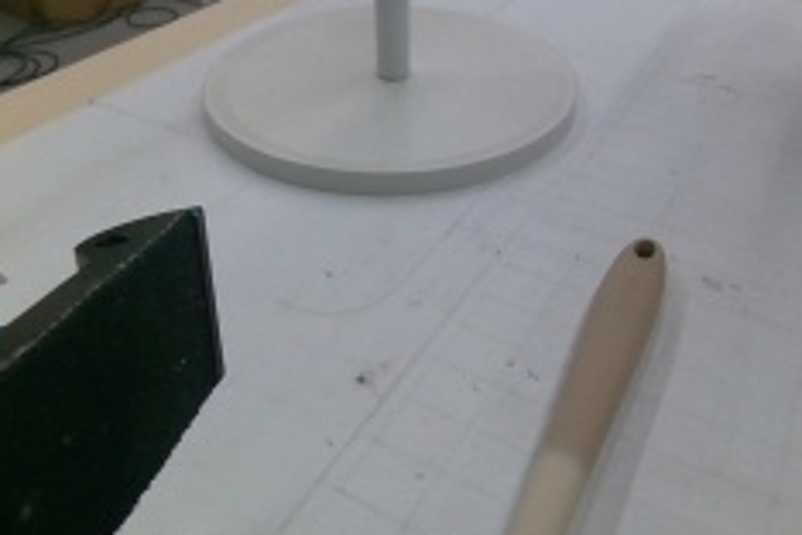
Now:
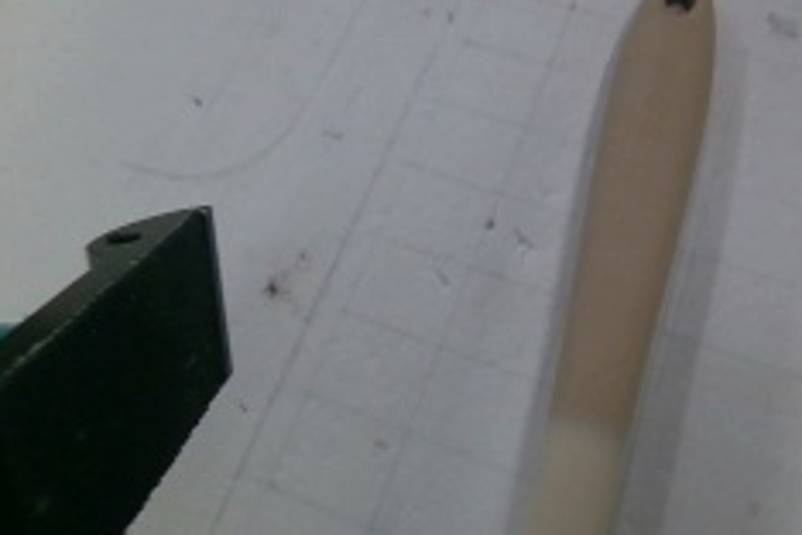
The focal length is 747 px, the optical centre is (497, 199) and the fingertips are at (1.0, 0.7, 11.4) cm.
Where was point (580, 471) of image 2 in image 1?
[557, 483]
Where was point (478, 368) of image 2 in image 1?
[493, 441]
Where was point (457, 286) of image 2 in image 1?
[485, 394]
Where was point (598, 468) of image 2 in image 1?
[569, 482]
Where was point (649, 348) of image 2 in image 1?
[609, 429]
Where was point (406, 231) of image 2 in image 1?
[455, 360]
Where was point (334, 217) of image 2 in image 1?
[408, 346]
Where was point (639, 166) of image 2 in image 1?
[610, 328]
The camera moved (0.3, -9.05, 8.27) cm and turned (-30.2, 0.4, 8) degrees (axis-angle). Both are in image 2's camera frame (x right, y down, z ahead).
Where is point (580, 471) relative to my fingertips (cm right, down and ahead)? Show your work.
In image 1: (557, 483)
Lens distortion: small
Without the rotation = (557, 483) rotated by (30.2, -0.4, -8) degrees = (559, 67)
Disparity in y = 67 − 471 = -404 px
Pixels from centre = 67 − 199 = -132 px
Depth = (focal length × move down − pixels from centre × move ahead) ÷ disparity = (747 × (-9.05) − (-132) × 8.27) ÷ (-404) = (-6760.35 − (-1091.64)) ÷ (-404) = -5668.71 ÷ (-404) = 14.0 cm
Right of the camera = (x − centre x) × depth ÷ focal length = (580 − 497) × 14.0 ÷ 747 = 1.6 cm
Down from the camera = (y − centre y) × depth ÷ focal length = (471 − 199) × 14.0 ÷ 747 = 5.1 cm
From the fingertips = (right, down, depth) − fingertips = (1.6, 5.1, 14.0) − (1.0, 0.7, 11.4) = (0.6, 4.4, 2.6) cm
Is that point where the fingertips would close? no
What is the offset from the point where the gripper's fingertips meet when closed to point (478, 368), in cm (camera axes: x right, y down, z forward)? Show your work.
In image 1: (493, 441)
Lens distortion: small
Without the rotation = (493, 441) rotated by (30.2, -0.4, -8) degrees = (493, 37)
Disparity in y = 37 − 368 = -331 px
Pixels from centre = 37 − 199 = -162 px
Depth = (focal length × move down − pixels from centre × move ahead) ÷ disparity = (747 × (-9.05) − (-162) × 8.27) ÷ (-331) = (-6760.35 − (-1339.74)) ÷ (-331) = -5420.61 ÷ (-331) = 16.4 cm
Right of the camera = (x − centre x) × depth ÷ focal length = (478 − 497) × 16.4 ÷ 747 = -0.4 cm
Down from the camera = (y − centre y) × depth ÷ focal length = (368 − 199) × 16.4 ÷ 747 = 3.7 cm
From the fingertips = (right, down, depth) − fingertips = (-0.4, 3.7, 16.4) − (1.0, 0.7, 11.4) = (-1.4, 3.0, 5.0) cm
Is that point where the fingertips would close? no
